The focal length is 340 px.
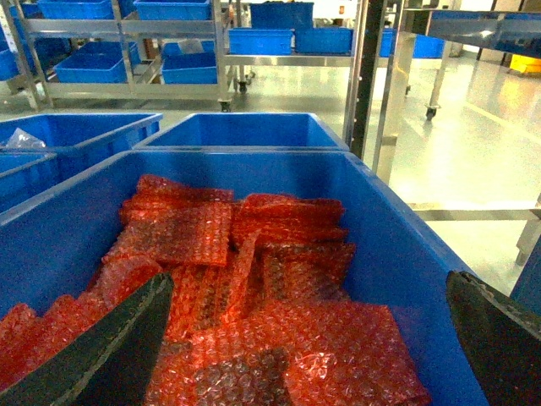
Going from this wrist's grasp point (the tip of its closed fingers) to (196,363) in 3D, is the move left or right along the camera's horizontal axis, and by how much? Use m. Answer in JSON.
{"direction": "left", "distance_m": 0.064}

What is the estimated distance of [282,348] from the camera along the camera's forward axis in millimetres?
236

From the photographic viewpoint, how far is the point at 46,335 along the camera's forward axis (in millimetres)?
224

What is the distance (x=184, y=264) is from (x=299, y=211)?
0.523ft

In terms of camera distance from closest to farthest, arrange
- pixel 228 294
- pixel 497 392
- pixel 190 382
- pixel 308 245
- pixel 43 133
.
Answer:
pixel 497 392
pixel 190 382
pixel 228 294
pixel 308 245
pixel 43 133

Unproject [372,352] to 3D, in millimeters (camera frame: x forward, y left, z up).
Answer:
(226, -65, -94)

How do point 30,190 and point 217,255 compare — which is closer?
point 217,255

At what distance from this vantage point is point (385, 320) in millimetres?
281

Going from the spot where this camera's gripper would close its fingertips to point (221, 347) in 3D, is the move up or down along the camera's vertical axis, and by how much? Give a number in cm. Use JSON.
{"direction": "down", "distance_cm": 7.6}

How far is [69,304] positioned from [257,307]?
0.148 meters

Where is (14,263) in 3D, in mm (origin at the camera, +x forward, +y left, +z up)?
(272, 209, -42)

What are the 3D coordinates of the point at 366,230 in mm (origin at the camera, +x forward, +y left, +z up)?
(368, -98, -21)

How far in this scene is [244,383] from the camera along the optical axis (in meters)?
0.218

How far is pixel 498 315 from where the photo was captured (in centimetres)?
8.1

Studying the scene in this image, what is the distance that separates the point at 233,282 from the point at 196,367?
10.3 centimetres

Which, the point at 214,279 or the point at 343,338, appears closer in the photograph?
the point at 343,338

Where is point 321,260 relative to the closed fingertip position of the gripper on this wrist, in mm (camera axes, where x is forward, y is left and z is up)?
(315, -47, -39)

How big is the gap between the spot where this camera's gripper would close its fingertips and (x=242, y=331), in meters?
0.174

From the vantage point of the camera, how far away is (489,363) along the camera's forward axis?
83 millimetres

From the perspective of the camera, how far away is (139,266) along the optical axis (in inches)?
12.37

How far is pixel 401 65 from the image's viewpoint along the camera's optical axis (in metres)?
0.704

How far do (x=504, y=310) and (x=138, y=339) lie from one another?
8.7 centimetres

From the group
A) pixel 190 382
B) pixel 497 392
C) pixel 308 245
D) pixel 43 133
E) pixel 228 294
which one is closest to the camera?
pixel 497 392

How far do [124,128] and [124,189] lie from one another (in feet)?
1.015

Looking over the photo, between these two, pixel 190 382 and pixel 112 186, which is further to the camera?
pixel 112 186

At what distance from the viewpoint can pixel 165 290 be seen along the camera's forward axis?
9.3cm

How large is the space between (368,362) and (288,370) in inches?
2.05
